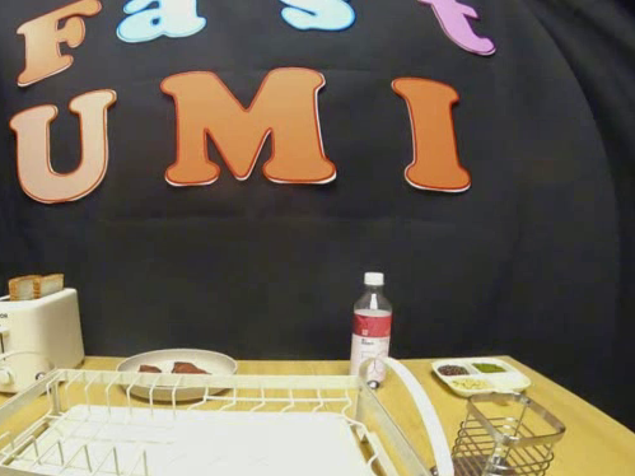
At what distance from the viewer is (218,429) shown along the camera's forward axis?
1.356 feet

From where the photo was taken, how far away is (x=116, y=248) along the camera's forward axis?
0.82m

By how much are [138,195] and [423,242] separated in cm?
60.7

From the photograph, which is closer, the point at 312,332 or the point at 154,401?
the point at 154,401

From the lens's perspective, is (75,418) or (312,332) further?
(312,332)

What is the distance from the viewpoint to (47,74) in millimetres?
839

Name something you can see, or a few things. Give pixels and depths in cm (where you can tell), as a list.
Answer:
- wire basket (504,455)
- water bottle (372,326)
- white toaster (27,336): 47.3 cm

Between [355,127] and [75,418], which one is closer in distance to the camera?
[75,418]

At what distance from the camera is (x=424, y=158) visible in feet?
2.90

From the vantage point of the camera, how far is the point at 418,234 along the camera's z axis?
34.19 inches

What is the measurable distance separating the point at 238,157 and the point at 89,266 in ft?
1.40

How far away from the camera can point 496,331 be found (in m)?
0.88

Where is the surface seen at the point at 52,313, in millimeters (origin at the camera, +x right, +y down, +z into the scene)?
(-399, 122, 531)

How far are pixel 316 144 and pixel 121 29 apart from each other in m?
0.59

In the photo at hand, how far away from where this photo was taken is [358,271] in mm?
851

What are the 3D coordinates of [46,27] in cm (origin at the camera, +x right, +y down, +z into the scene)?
(-63.2, -74.0, 85.5)

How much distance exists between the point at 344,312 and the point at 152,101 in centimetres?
66.3

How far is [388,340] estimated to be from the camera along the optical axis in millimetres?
616
